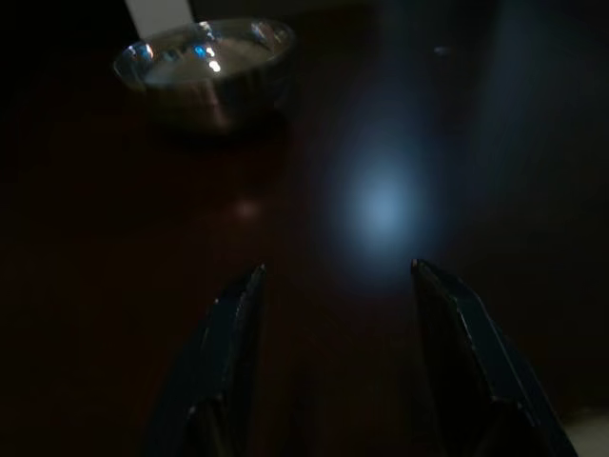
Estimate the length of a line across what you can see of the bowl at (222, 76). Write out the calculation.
Real span ≈ 12.4 cm
Endpoints: (127, 85), (289, 71)
Apparent span = sqrt((289 - 127)^2 + (85 - 71)^2) = 163 px
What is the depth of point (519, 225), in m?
0.214
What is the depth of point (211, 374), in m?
0.069
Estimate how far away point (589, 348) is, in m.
0.161
